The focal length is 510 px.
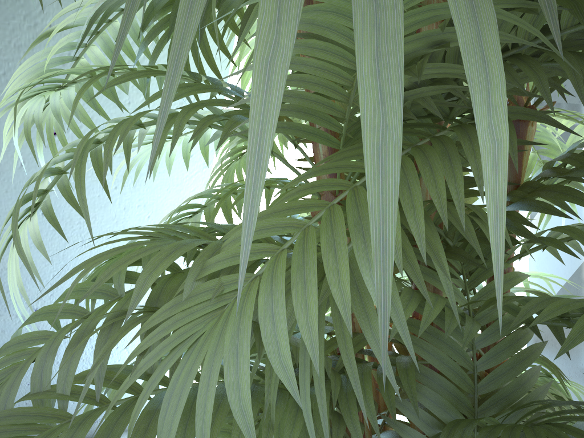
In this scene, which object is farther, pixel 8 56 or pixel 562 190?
pixel 8 56

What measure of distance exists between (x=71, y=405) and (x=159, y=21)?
1.84 metres

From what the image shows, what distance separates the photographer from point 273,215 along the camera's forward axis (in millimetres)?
342

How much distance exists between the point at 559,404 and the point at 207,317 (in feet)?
0.83

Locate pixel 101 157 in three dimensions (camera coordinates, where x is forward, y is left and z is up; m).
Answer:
(0.51, 0.19, 0.06)

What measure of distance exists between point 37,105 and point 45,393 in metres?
0.36

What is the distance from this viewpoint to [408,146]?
385 mm

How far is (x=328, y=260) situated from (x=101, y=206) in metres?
1.25

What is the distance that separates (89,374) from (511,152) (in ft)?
1.04

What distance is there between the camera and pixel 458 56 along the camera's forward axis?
373mm

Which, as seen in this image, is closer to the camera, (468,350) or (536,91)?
(468,350)

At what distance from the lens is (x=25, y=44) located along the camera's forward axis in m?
1.07

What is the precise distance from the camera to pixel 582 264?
1.62m

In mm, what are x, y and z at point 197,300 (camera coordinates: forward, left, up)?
(308, 58, -50)

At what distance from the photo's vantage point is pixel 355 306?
1.07ft

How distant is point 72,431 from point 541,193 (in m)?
0.40

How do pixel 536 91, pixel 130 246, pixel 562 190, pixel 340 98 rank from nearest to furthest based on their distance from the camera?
1. pixel 130 246
2. pixel 340 98
3. pixel 562 190
4. pixel 536 91

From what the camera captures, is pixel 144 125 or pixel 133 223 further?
pixel 133 223

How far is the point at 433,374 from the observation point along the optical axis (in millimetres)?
432

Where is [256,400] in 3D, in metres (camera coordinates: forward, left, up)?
(0.38, 0.03, -0.14)

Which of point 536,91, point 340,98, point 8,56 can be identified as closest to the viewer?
point 340,98

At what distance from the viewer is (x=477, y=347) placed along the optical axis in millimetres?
443

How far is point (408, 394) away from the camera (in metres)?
0.41
